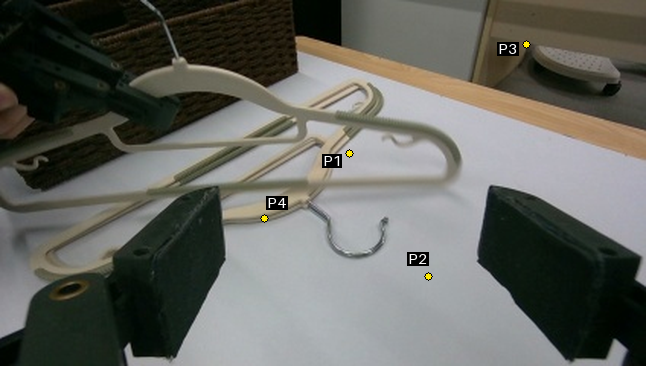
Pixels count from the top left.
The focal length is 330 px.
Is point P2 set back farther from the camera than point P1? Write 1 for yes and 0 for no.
0
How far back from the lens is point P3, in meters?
1.668 m
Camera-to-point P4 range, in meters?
0.297 m
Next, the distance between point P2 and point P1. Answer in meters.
0.162 m
